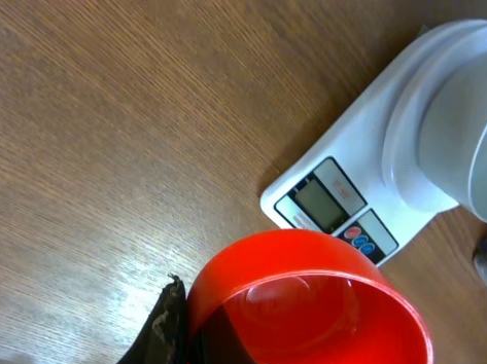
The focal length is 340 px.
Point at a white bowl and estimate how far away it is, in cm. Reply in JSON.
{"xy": [472, 138], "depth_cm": 18.8}
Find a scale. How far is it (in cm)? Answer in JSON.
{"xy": [355, 193], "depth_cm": 26.0}
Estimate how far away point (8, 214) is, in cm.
20.0
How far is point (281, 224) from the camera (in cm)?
25.7
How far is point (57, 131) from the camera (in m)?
0.191
